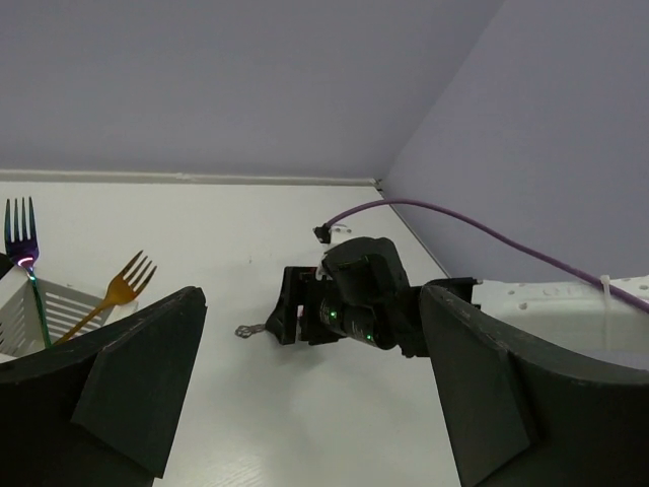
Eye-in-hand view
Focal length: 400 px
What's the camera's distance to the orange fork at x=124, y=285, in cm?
35.7 cm

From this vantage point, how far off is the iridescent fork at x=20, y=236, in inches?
13.2 in

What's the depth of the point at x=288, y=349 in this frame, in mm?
569 mm

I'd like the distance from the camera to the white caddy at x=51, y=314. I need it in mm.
375 mm

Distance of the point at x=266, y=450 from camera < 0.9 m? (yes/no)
Yes

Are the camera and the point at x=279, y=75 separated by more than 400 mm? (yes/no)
Yes

